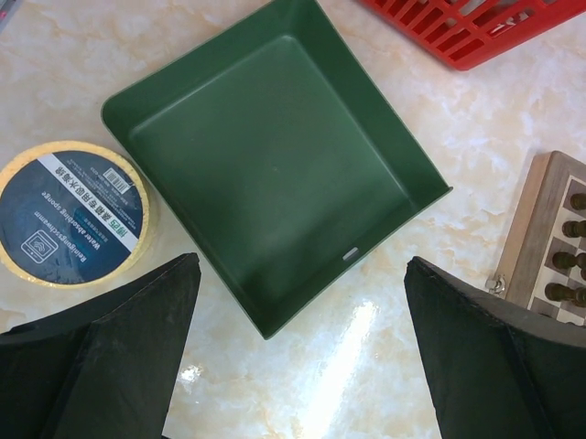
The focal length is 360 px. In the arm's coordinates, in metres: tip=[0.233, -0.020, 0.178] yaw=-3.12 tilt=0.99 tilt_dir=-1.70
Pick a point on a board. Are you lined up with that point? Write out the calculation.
Board: pixel (556, 177)
Where the gripper would land, going straight down: (260, 261)
Gap right in the image ≈ 0.284 m
Gap up in the image ≈ 0.079 m
Image right, in the arm's axes = (cos(yaw), sin(yaw)) = (cos(-3.12), sin(-3.12)) = (-1.000, -0.022)
Image up, in the arm's axes = (-sin(yaw), cos(yaw)) = (0.022, -1.000)
Move = gap right × image right + gap up × image up = 0.284 × (-1.000, -0.022) + 0.079 × (0.022, -1.000) = (-0.282, -0.085) m
New position = tip + move = (0.233, -0.020) + (-0.282, -0.085) = (-0.049, -0.105) m
Distance to move = √((-0.282)² + (-0.085)²) = 0.295 m
Lined up (within 0.02 m)? 0.295 ≥ 0.02, so no
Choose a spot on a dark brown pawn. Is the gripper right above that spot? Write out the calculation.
Dark brown pawn: pixel (572, 232)
Where the gripper would land, going straight down: (260, 261)
Gap right in the image ≈ 0.291 m
Gap up in the image ≈ 0.025 m
Image right, in the arm's axes = (cos(yaw), sin(yaw)) = (cos(-3.12), sin(-3.12)) = (-1.000, -0.022)
Image up, in the arm's axes = (-sin(yaw), cos(yaw)) = (0.022, -1.000)
Move = gap right × image right + gap up × image up = 0.291 × (-1.000, -0.022) + 0.025 × (0.022, -1.000) = (-0.290, -0.031) m
New position = tip + move = (0.233, -0.020) + (-0.290, -0.031) = (-0.057, -0.051) m
Distance to move = √((-0.290)² + (-0.031)²) = 0.292 m
Lined up (within 0.02 m)? 0.292 ≥ 0.02, so no
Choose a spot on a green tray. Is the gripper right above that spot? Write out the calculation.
Green tray: pixel (267, 139)
Where the gripper would land, going straight down: (260, 261)
Gap right in the image ≈ 0.005 m
Gap up in the image ≈ 0.108 m
Image right, in the arm's axes = (cos(yaw), sin(yaw)) = (cos(-3.12), sin(-3.12)) = (-1.000, -0.022)
Image up, in the arm's axes = (-sin(yaw), cos(yaw)) = (0.022, -1.000)
Move = gap right × image right + gap up × image up = 0.005 × (-1.000, -0.022) + 0.108 × (0.022, -1.000) = (-0.003, -0.108) m
New position = tip + move = (0.233, -0.020) + (-0.003, -0.108) = (0.230, -0.128) m
Distance to move = √((-0.003)² + (-0.108)²) = 0.108 m
Lined up (within 0.02 m)? 0.108 ≥ 0.02, so no
